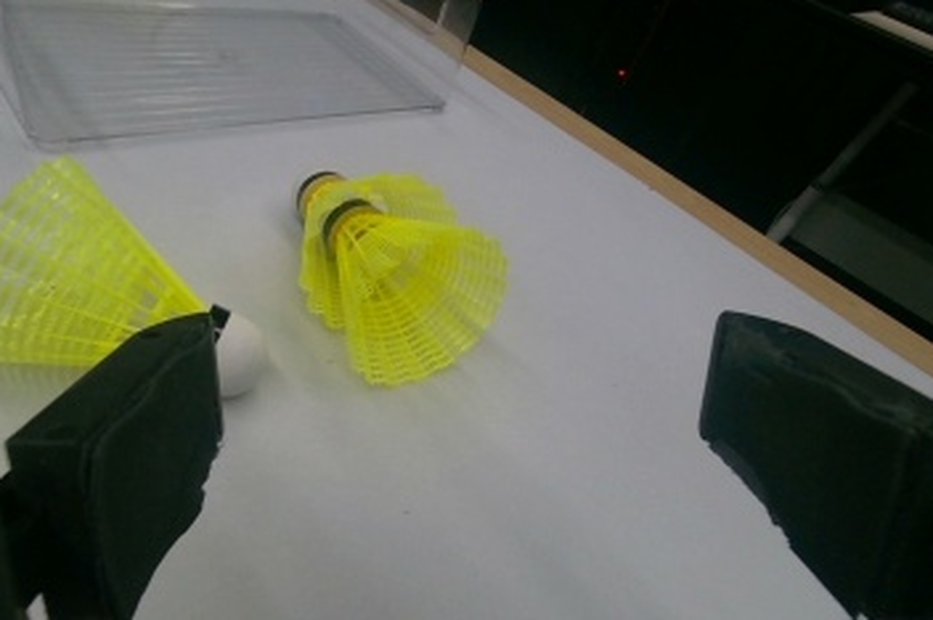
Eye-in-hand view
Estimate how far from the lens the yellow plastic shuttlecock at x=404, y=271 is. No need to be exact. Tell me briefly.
The estimated depth of the yellow plastic shuttlecock at x=404, y=271 from the camera is 9 inches.
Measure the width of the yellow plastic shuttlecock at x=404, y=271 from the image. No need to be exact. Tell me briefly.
The width of the yellow plastic shuttlecock at x=404, y=271 is 3 inches.
